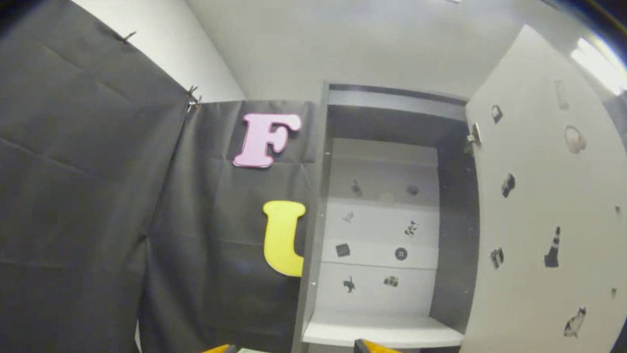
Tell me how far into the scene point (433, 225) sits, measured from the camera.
around 0.726 m
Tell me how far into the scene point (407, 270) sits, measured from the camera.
around 0.677 m
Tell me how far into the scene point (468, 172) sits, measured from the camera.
around 0.557 m
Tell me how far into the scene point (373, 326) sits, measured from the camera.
around 0.491 m
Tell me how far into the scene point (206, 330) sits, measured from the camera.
around 0.760 m
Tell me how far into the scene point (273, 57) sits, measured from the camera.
around 2.396 m
